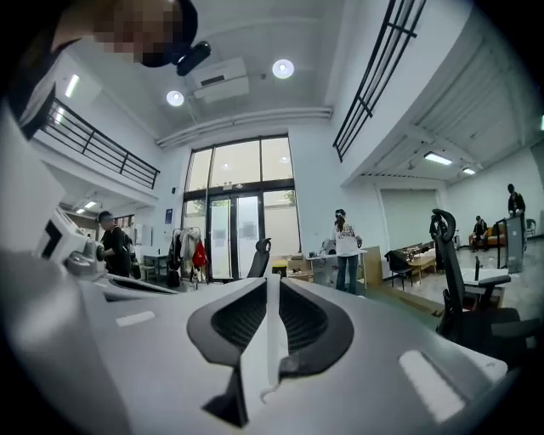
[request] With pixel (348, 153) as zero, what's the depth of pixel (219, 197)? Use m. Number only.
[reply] 1.14
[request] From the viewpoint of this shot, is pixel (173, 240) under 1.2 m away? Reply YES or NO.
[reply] NO
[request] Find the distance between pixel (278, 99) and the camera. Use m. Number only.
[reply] 3.16
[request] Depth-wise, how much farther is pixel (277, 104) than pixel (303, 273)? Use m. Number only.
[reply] 1.13
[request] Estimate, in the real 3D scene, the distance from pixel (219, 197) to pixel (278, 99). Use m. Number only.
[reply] 3.50
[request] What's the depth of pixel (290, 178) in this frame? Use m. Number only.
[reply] 3.35
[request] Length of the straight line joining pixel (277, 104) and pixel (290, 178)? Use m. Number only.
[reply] 2.51
